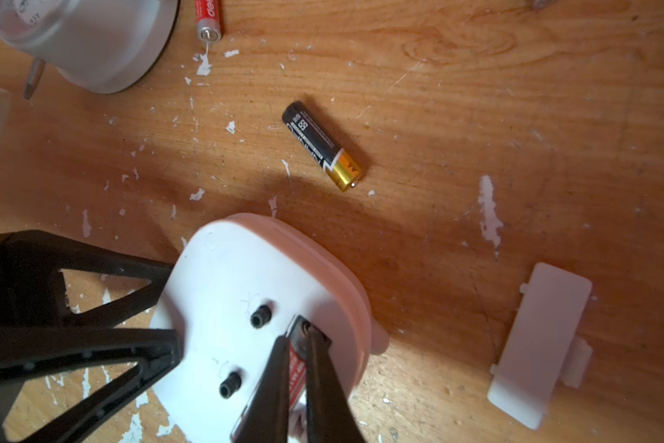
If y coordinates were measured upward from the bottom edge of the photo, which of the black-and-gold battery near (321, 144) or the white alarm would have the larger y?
the black-and-gold battery
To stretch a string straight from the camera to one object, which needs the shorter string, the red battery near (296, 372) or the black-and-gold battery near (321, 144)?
the red battery
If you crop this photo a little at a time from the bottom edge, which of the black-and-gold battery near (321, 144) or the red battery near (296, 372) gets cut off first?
the red battery
